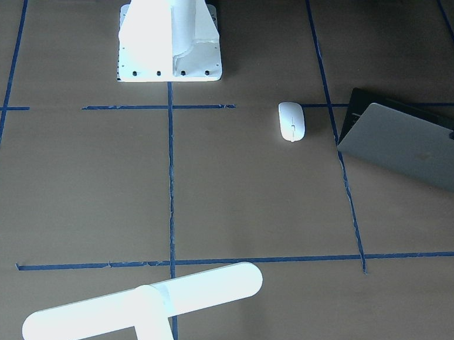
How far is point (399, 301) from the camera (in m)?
0.818
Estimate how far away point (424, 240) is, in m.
0.881
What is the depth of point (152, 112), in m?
0.989
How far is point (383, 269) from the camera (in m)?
0.847
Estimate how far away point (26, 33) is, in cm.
107.5
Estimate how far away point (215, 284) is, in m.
0.476
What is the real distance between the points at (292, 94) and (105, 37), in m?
0.516
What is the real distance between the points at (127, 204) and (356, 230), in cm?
50.3
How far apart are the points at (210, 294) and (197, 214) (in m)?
0.424
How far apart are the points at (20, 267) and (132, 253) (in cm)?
22.5
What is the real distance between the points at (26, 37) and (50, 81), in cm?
16.9
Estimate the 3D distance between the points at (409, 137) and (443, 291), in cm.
33.0
